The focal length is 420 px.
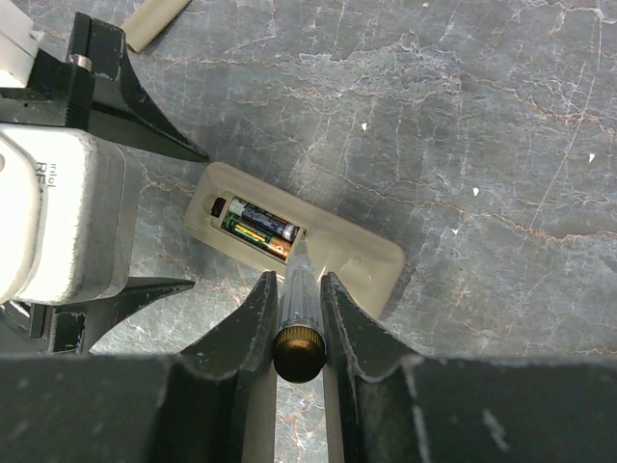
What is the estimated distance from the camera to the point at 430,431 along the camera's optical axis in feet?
0.102

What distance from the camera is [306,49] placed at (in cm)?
25.4

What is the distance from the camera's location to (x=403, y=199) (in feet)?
0.777

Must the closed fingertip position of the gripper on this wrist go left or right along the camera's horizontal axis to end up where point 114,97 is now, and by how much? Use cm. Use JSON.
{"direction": "left", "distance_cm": 7.8}

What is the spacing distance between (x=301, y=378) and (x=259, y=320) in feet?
0.064

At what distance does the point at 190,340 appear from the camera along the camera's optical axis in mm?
274

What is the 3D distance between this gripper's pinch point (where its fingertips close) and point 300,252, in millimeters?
79

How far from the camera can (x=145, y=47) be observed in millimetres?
280

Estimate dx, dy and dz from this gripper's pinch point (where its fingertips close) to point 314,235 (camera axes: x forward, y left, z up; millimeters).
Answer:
(88, -6, 15)

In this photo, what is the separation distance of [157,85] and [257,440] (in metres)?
0.270

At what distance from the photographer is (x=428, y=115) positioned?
0.766 feet

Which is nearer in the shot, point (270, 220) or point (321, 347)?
point (321, 347)

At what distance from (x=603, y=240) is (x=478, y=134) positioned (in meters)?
0.082

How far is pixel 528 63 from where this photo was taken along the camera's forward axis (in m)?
0.220

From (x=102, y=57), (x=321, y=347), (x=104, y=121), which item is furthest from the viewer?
(x=104, y=121)

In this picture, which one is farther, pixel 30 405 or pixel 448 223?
pixel 448 223

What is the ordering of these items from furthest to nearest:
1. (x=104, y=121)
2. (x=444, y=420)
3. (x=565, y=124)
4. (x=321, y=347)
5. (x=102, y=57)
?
(x=565, y=124) > (x=104, y=121) > (x=102, y=57) > (x=321, y=347) > (x=444, y=420)

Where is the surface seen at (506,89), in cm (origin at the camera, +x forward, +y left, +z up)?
(22.2, -10.6, 7.6)

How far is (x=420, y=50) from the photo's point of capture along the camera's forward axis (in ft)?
0.771

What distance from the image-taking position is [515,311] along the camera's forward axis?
0.723 ft

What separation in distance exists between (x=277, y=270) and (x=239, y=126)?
0.312ft

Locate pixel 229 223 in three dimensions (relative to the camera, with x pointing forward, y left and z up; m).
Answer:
(0.247, 0.046, 0.005)

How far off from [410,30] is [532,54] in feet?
0.217

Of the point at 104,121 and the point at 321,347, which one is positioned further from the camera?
the point at 104,121

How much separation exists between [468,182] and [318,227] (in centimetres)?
8.5

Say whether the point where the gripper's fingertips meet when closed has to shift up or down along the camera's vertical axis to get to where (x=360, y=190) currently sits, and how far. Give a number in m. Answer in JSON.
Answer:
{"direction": "up", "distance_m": 0.041}

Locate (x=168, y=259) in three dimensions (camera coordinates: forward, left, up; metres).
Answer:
(0.279, 0.094, -0.019)
